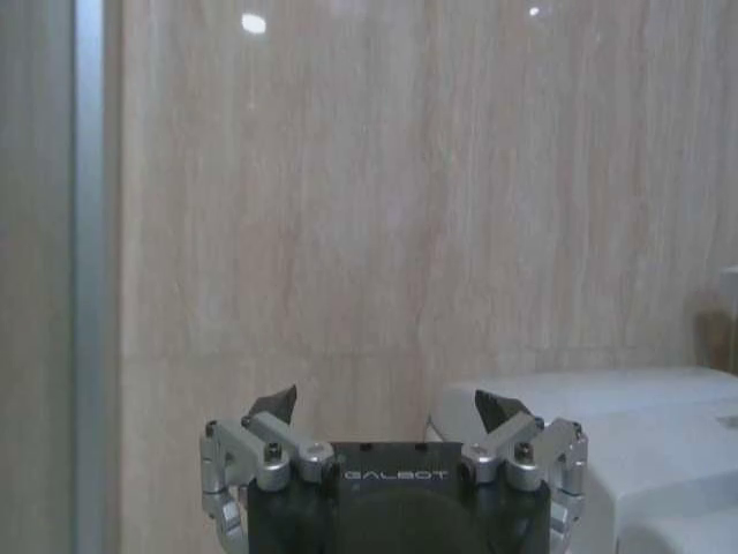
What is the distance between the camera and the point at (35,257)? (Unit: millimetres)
Roughly 363 millimetres from the viewpoint.
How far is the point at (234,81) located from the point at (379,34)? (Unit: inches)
~7.6 inches
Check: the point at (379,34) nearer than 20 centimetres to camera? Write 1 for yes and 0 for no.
0
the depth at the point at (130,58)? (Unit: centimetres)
41.9 centimetres or so.
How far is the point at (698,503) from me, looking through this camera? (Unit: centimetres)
It's roughly 28.3 centimetres from the lens.
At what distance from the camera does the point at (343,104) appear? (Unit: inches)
Maybe 19.0 inches.
